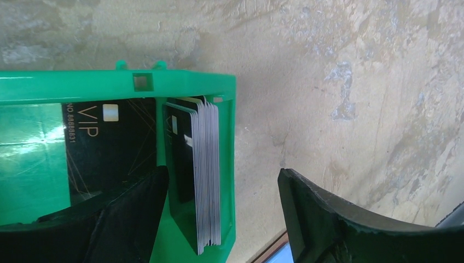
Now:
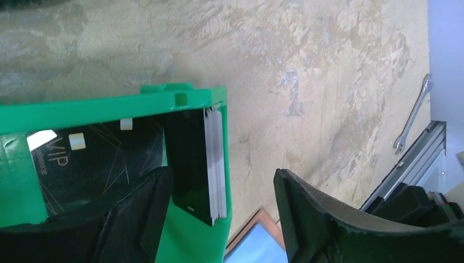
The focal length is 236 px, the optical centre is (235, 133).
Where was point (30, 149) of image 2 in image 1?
moved
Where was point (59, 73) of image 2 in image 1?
[71, 50]
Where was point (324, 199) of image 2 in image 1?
on the gripper
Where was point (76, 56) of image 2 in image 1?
[90, 31]
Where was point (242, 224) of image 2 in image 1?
[269, 241]
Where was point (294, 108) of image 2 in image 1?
[344, 109]
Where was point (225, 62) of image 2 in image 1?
[262, 48]
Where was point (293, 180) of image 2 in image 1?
on the gripper
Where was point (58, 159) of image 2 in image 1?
moved
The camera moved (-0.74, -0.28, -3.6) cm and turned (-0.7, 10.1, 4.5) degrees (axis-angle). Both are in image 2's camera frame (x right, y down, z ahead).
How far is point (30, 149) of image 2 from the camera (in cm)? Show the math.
Same point in image 1: it moved, so can't triangulate
Depth by eye ≈ 14.8 cm
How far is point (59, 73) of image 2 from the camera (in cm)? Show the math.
Same point in image 1: (71, 50)
Lens distortion: small
Without the rotation = (71, 50) rotated by (0.7, -10.1, -4.5) degrees = (-9, 50)
Parallax in x = -9 − 59 = -68 px
Pixels from centre = -9 − 235 = -244 px
Depth = (focal length × move right − pixels from centre × move ahead) ÷ parallax = (236 × (-0.74) − (-244) × (-3.6)) ÷ (-68) = (-174.64 − 878.4) ÷ (-68) = -1053.04 ÷ (-68) = 15.5 cm
